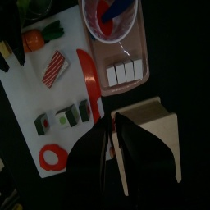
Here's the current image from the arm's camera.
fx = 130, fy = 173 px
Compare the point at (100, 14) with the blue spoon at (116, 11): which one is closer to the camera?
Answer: The blue spoon at (116, 11).
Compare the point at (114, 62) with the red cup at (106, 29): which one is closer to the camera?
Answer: The red cup at (106, 29).
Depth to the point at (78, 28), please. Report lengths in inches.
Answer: Around 13.3 inches.
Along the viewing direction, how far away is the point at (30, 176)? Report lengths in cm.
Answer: Around 45.7 centimetres.
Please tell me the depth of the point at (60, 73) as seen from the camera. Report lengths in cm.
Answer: Around 34.4 centimetres.
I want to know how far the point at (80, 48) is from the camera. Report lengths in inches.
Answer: Around 13.7 inches.
